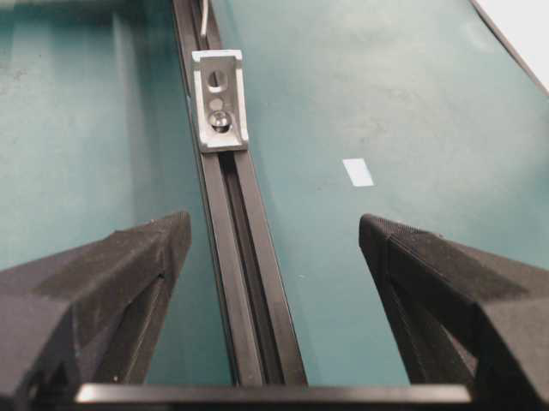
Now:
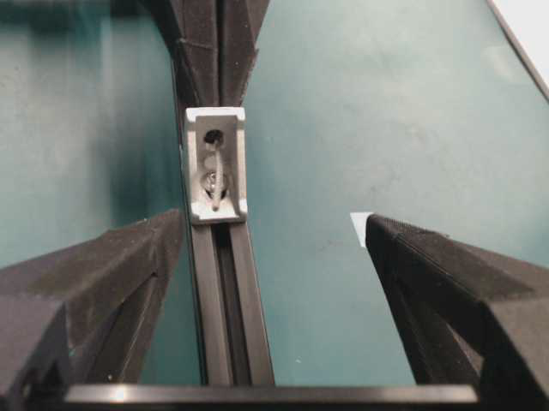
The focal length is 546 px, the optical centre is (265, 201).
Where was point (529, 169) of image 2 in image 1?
[505, 121]
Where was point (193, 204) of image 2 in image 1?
[201, 133]
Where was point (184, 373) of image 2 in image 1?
[200, 287]
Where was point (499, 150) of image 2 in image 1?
[477, 106]
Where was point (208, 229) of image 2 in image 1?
[215, 157]
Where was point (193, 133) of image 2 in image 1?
[198, 72]
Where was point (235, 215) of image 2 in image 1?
[238, 143]
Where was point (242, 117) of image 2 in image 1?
[239, 57]
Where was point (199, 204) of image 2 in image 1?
[206, 134]
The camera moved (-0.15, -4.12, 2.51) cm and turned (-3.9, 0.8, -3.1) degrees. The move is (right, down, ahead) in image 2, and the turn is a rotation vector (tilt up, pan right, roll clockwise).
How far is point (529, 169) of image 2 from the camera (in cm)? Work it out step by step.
Match in image 1: (505, 121)
Lens distortion: small
With the camera's turn undone = (505, 121) rotated by (3.9, -0.8, 3.1) degrees = (504, 96)
Disparity in y = 96 − 169 = -73 px
Pixels from centre = 96 − 201 = -105 px
Depth = (focal length × move down − pixels from centre × move ahead) / disparity = (546 × (-4.12) − (-105) × 2.51) / (-73) = (-2249.52 − (-263.55)) / (-73) = -1985.97 / (-73) = 27.2 cm
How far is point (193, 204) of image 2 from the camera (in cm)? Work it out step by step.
Match in image 1: (201, 133)
Lens distortion: small
With the camera's turn undone = (201, 133) rotated by (3.9, -0.8, 3.1) degrees = (197, 91)
Disparity in y = 91 − 204 = -113 px
Pixels from centre = 91 − 201 = -110 px
Depth = (focal length × move down − pixels from centre × move ahead) / disparity = (546 × (-4.12) − (-110) × 2.51) / (-113) = (-2249.52 − (-276.1)) / (-113) = -1973.42 / (-113) = 17.5 cm
